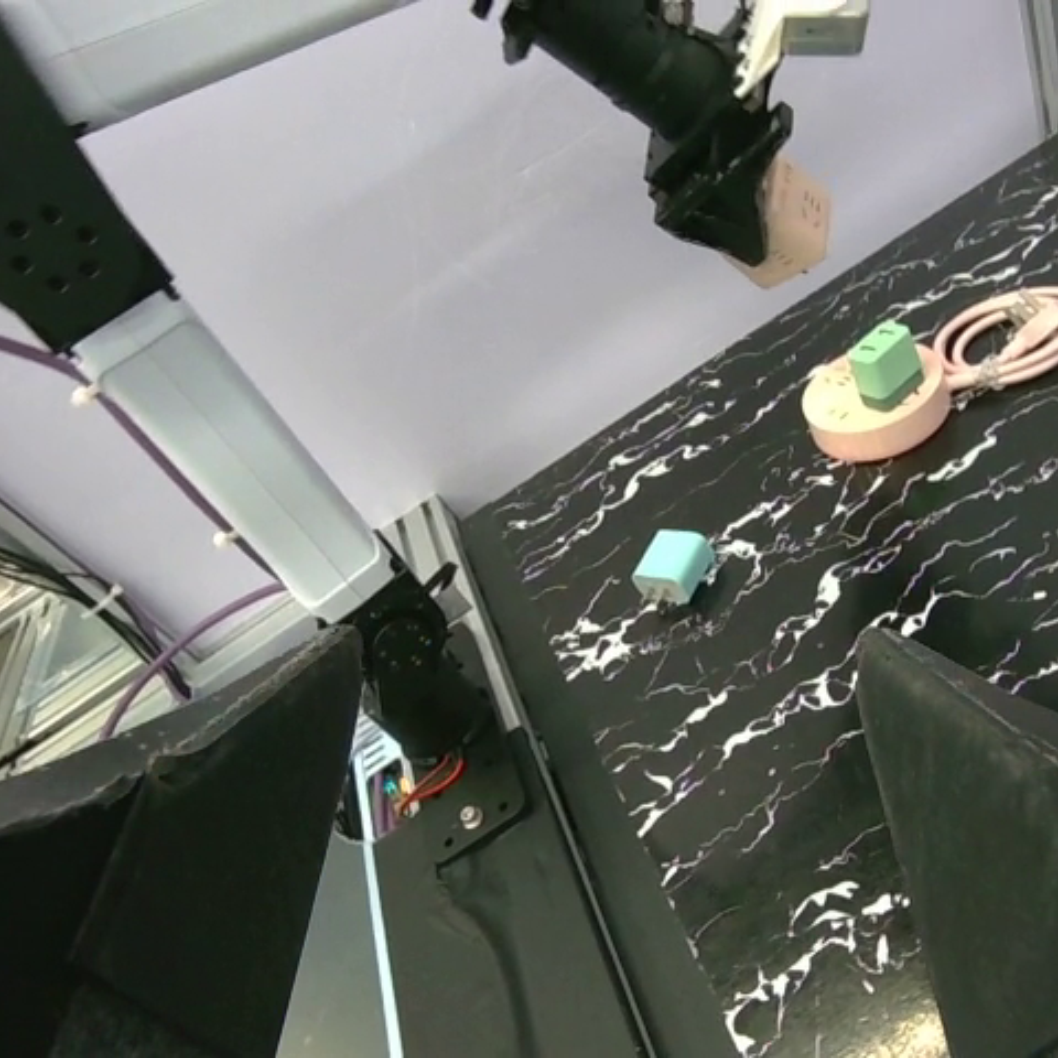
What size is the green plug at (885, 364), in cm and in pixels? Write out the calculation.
True size ≈ 5.0 cm
Opposite edges: (873, 332), (899, 402)
Apparent size = √((899 − 873)² + (402 − 332)²) = 75 px
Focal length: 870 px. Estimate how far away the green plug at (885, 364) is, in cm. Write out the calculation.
Distance = focal length × true size / apparent size = 870 × 5.0 / 75 = 58.0 cm
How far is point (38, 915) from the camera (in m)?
0.068
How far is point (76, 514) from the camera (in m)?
0.750
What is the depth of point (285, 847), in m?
0.116
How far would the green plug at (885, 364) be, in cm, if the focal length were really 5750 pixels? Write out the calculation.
Distance = focal length × true size / apparent size = 5750 × 5.0 / 75 = 383.3 cm
